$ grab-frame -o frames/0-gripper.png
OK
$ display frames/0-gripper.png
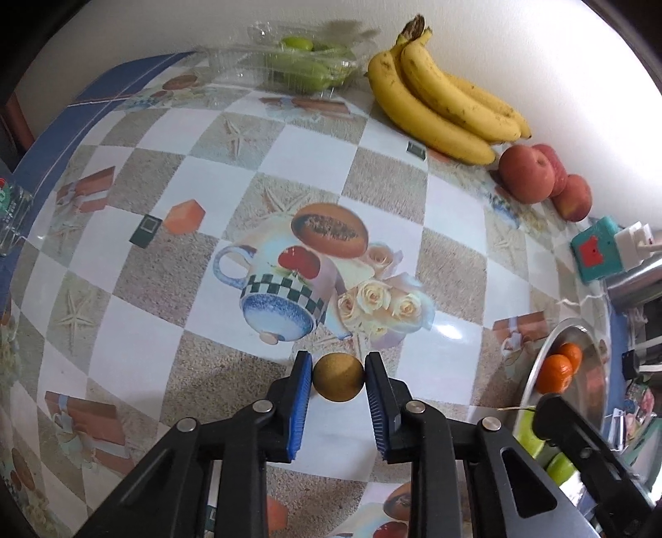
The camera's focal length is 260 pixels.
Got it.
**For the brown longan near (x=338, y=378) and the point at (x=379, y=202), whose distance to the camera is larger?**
The point at (x=379, y=202)

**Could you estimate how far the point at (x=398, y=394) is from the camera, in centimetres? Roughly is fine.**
9 centimetres

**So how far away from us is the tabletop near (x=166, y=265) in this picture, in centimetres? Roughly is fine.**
14 centimetres

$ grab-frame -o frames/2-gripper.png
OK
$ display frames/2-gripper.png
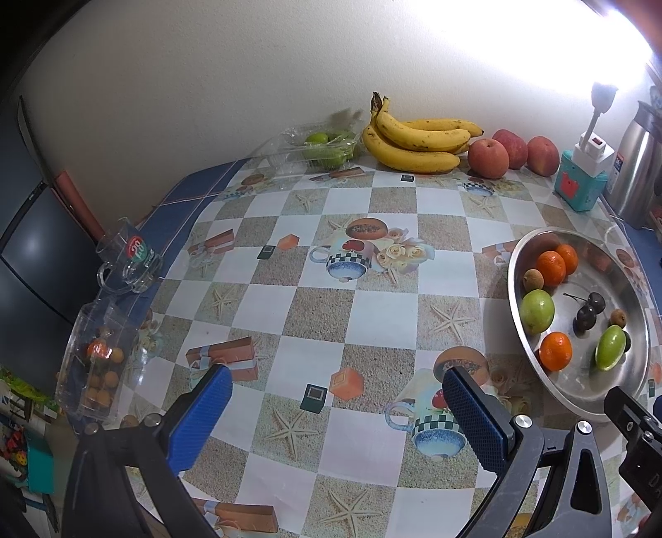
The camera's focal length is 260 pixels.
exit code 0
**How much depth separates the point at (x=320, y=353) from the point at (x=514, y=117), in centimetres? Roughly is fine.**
9 centimetres

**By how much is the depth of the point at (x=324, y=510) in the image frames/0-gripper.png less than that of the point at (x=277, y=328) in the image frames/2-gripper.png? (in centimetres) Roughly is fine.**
14 centimetres

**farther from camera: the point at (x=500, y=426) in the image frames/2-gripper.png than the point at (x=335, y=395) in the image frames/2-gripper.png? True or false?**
False

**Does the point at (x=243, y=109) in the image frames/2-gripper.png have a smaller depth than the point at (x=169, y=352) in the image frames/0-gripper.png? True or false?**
False

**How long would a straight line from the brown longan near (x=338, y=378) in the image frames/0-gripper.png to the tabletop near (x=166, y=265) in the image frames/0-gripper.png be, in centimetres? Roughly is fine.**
13 centimetres

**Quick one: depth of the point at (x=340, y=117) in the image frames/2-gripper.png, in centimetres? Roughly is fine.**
44 centimetres

